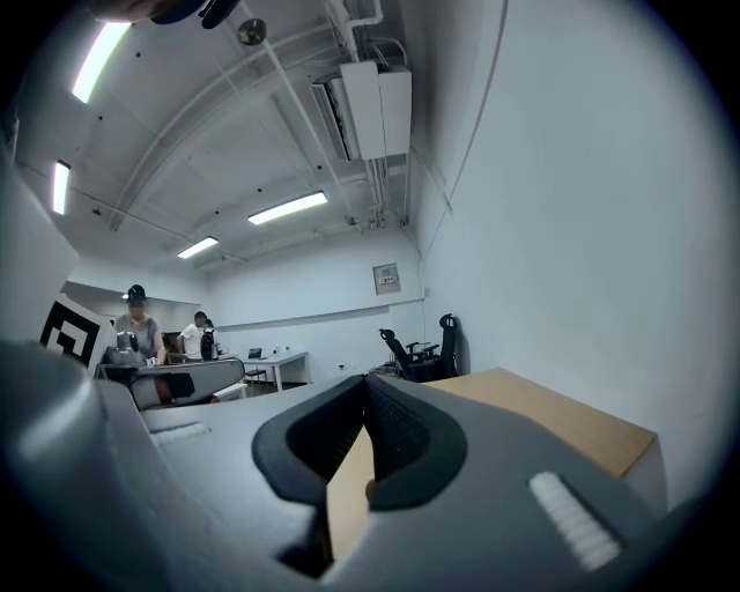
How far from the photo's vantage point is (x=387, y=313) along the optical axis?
3.16 metres

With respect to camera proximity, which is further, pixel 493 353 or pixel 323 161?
pixel 323 161

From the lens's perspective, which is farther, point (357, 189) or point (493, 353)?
point (357, 189)

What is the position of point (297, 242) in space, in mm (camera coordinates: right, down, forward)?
(-1430, -1053, 3506)

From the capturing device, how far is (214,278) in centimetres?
396.5

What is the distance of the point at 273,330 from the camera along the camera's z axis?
11.590 feet

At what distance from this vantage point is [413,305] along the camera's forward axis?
302.5 cm

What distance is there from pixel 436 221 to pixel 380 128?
110.9cm

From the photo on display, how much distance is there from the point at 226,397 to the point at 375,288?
2.66 meters

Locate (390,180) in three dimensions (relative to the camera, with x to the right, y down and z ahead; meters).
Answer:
(0.372, -1.644, 2.327)

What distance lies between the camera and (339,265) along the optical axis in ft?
11.03

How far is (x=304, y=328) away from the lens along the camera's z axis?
11.192 ft

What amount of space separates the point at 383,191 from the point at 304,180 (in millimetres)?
1147

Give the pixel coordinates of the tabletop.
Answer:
(554, 423)

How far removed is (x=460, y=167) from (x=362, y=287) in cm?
248.7

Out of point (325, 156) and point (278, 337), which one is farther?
point (278, 337)

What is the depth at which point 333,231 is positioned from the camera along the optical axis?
133.07 inches

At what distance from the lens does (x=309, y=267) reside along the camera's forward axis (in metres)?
3.46
